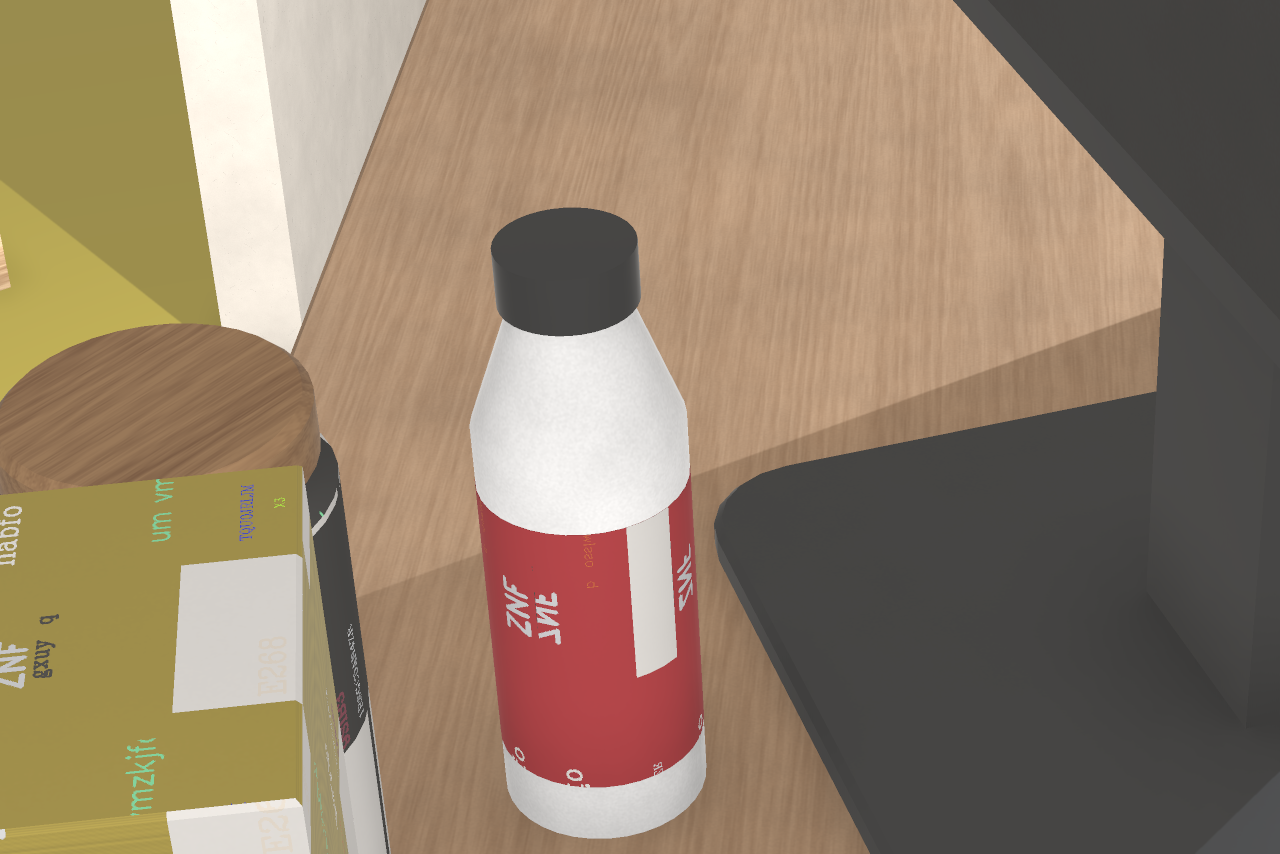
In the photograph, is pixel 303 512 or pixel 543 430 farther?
pixel 543 430

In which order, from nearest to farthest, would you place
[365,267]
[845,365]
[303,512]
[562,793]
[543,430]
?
[303,512]
[543,430]
[562,793]
[845,365]
[365,267]

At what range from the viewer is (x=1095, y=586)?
2.283 ft

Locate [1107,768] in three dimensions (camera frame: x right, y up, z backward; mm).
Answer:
(104, -76, -640)

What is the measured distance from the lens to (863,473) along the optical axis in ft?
2.433

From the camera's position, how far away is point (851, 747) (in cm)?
65.1

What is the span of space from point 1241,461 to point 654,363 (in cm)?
13.0

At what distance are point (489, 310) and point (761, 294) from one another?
79mm

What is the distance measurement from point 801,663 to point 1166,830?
9.9 cm

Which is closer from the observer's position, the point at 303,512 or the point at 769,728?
the point at 303,512

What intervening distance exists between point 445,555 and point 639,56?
0.946 ft

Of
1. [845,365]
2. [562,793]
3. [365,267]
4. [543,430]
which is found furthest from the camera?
[365,267]

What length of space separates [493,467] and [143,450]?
0.095 metres

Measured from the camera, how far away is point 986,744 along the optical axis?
649mm

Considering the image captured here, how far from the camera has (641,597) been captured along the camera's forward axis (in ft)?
2.006

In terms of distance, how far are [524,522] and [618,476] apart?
2.3 cm

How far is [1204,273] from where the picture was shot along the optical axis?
598 millimetres

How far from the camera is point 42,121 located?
9.569ft

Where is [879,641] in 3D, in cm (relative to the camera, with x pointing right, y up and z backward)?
(5.7, -5.1, -68.3)

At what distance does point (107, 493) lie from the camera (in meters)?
0.411

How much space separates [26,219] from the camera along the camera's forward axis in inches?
108.07

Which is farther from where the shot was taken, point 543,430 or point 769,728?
point 769,728

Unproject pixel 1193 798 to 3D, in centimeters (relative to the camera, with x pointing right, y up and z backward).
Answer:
(12.1, -8.1, -63.0)
